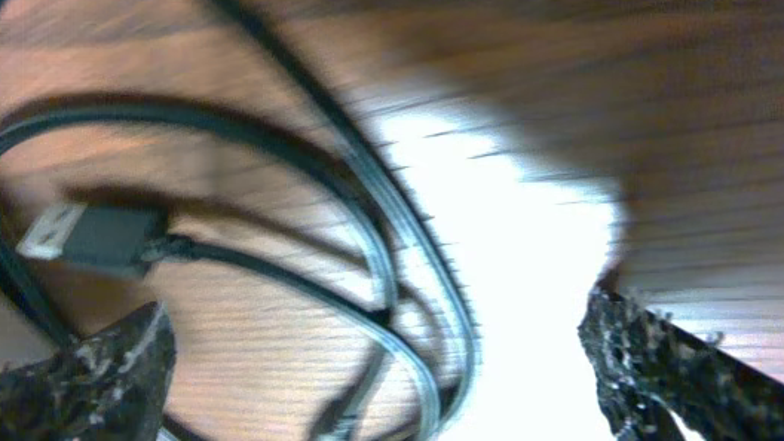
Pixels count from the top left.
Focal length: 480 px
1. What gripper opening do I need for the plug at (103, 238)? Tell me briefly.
The plug at (103, 238) measures 1.4 centimetres across.
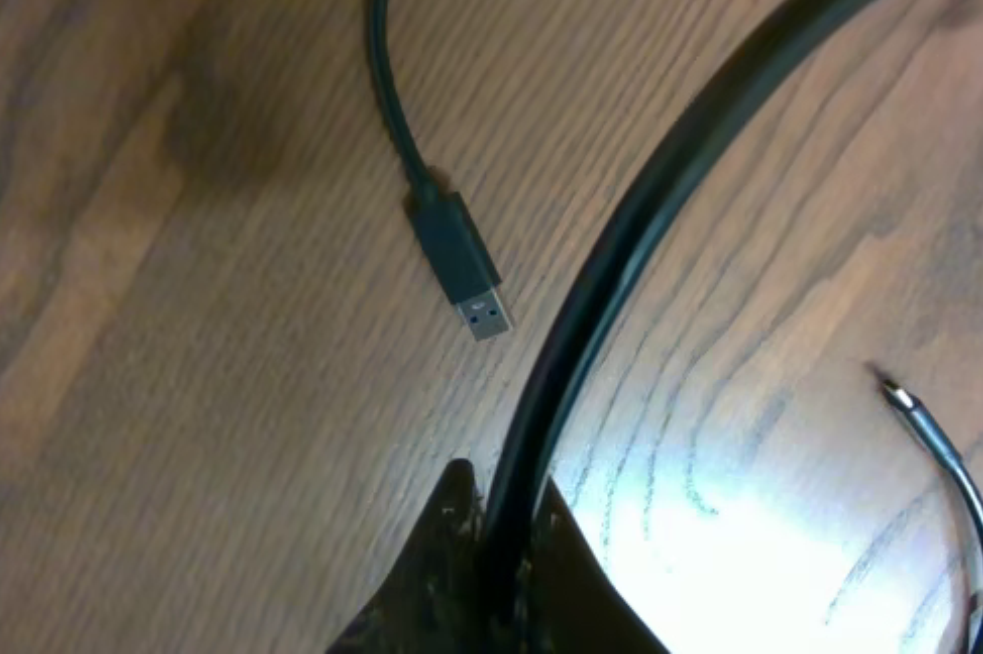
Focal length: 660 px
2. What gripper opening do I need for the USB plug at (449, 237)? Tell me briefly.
The USB plug at (449, 237) measures 1.6 centimetres across.
